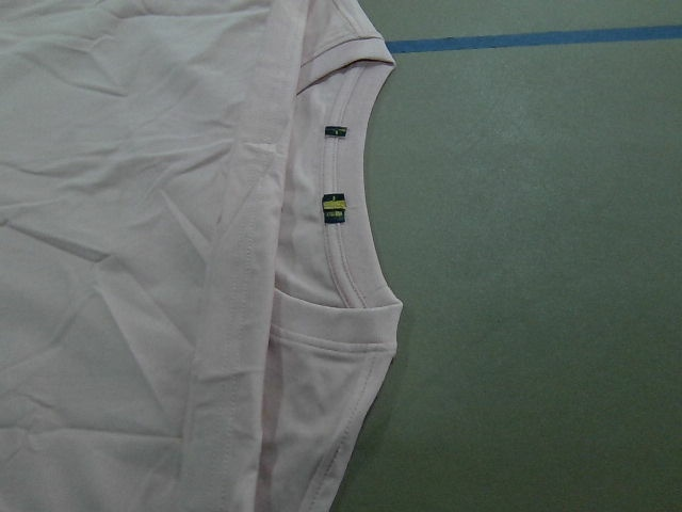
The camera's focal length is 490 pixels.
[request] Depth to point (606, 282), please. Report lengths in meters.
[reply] About 0.234 m.
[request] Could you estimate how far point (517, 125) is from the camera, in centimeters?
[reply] Looks like 27.5 cm.
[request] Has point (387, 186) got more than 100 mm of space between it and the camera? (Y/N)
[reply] Y
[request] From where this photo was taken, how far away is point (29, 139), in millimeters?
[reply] Depth: 310 mm.
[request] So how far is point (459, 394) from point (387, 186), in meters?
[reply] approx 0.114 m
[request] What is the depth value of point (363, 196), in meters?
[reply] Point (363, 196) sits about 0.268 m away.
